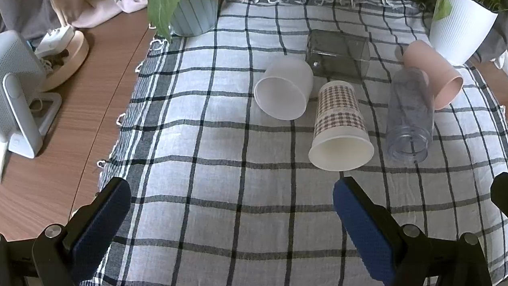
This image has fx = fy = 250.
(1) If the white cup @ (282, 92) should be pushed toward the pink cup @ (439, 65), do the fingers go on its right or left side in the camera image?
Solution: left
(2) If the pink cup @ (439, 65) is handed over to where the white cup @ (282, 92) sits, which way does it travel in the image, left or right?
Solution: left
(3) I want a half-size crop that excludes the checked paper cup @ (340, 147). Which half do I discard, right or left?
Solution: right
